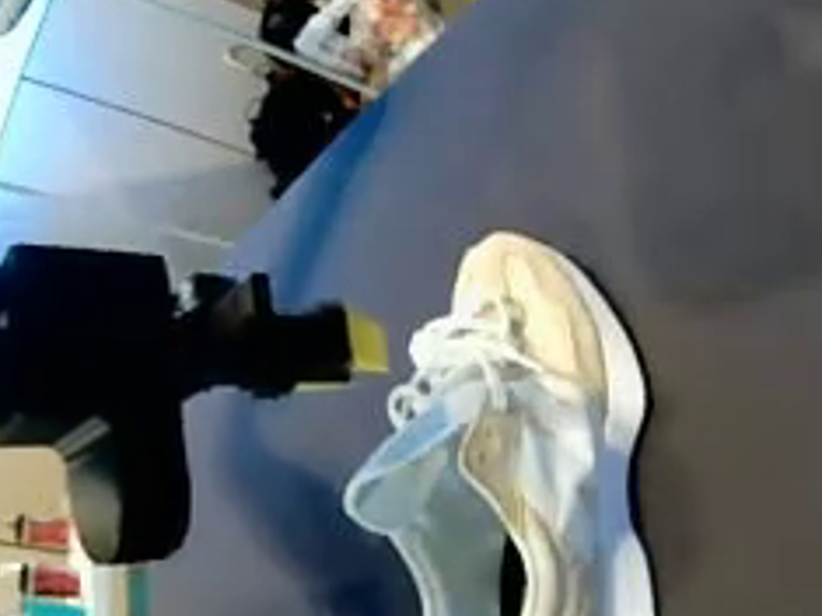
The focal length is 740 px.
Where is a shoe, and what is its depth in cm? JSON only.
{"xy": [494, 488], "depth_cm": 33.6}
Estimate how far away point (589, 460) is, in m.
0.366
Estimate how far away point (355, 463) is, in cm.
63.7
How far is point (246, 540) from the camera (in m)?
0.791
